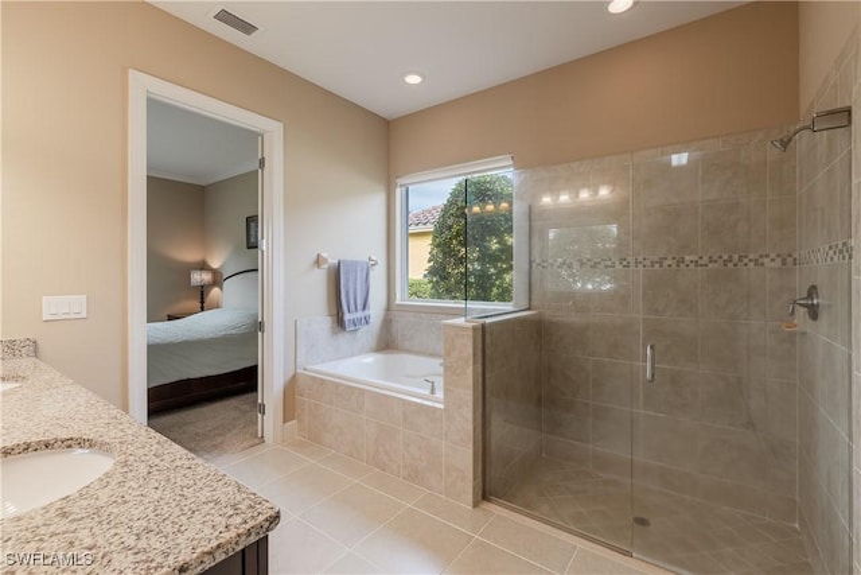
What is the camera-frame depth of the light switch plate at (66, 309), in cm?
185.9
